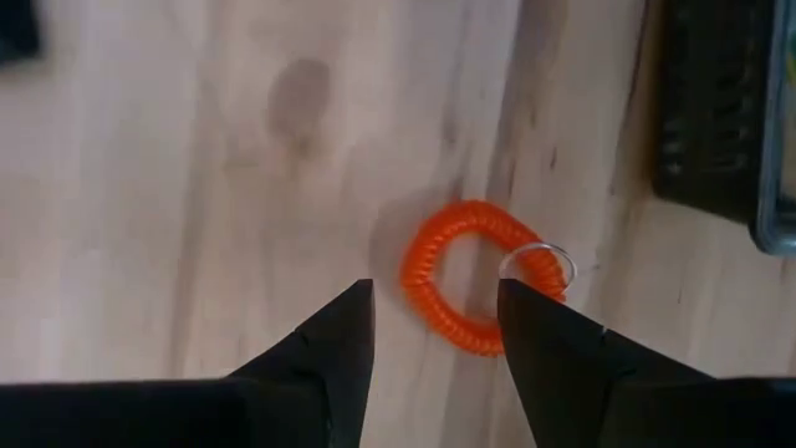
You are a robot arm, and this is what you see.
To line the gripper up with the orange coil in its own frame, it must move 0.4 inches up.
Lining my fingers up with the orange coil takes a sideways move of 0.4 inches to the right.
The fingertips would come level with the orange coil after a forward move of 1.1 inches.
